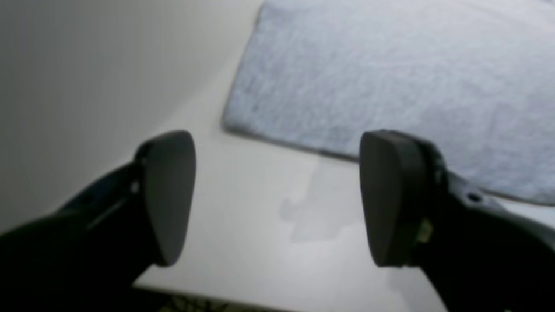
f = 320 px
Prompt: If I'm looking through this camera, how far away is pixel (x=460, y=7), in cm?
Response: 44.1

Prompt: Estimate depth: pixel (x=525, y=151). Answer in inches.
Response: 12.1

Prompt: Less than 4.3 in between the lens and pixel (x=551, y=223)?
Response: nope

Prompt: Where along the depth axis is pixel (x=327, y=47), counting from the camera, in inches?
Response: 13.3

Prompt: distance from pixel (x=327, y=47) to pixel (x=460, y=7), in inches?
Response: 9.8

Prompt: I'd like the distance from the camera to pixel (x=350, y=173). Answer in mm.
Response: 255

